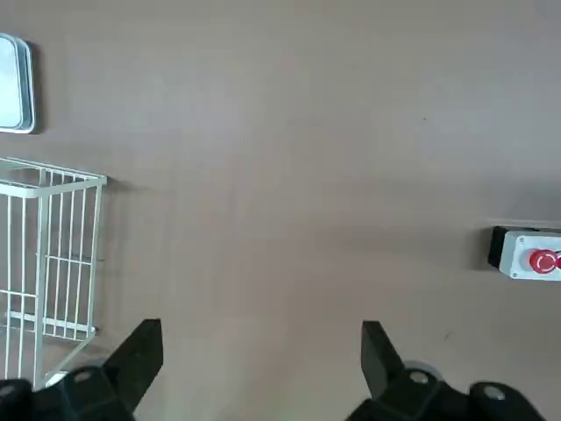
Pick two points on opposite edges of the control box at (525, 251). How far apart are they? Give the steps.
Physical size: about 8.0 cm
Opposite edges: (523, 278), (527, 228)
Apparent size = sqrt((527 - 523)^2 + (278 - 228)^2) = 50 px
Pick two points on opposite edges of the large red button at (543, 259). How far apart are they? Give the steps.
Physical size: about 3.8 cm
Opposite edges: (543, 249), (543, 274)
Apparent size = 274 - 249 = 25 px
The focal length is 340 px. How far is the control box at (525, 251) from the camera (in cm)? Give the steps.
Depth = focal length * physical size / apparent size = 340 * 8.0 / 50 = 54.4 cm
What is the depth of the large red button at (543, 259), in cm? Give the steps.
Depth = focal length * physical size / apparent size = 340 * 3.8 / 25 = 51.7 cm
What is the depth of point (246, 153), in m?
0.575
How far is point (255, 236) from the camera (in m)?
0.604
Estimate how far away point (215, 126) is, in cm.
56.8
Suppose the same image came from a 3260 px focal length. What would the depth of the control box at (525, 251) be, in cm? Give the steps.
Depth = focal length * physical size / apparent size = 3260 * 8.0 / 50 = 521.6 cm
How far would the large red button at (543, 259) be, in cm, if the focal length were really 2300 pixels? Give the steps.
Depth = focal length * physical size / apparent size = 2300 * 3.8 / 25 = 349.6 cm
